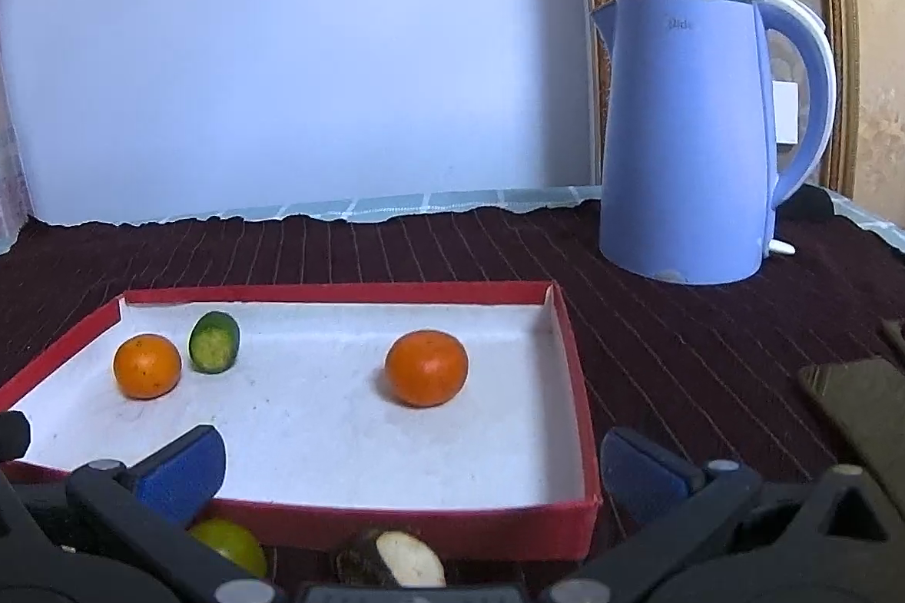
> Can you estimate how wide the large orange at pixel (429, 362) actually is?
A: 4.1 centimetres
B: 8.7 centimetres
A
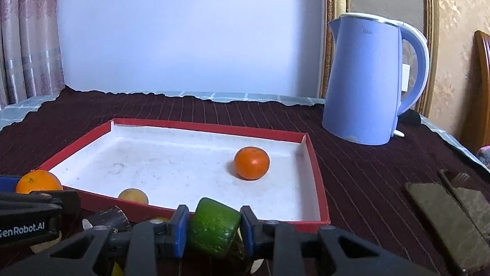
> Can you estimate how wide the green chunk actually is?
2.3 centimetres
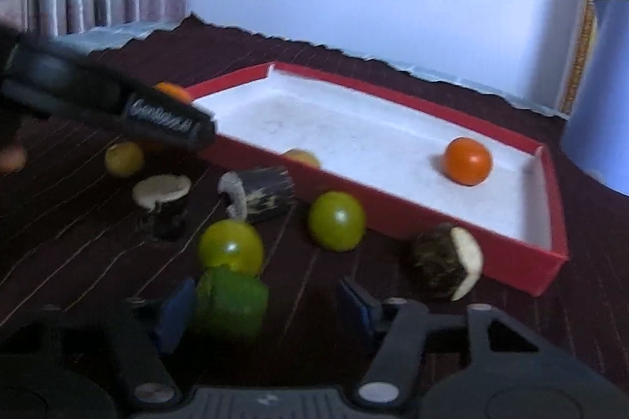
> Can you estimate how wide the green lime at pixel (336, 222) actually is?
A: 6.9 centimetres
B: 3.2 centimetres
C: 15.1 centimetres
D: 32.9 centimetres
B
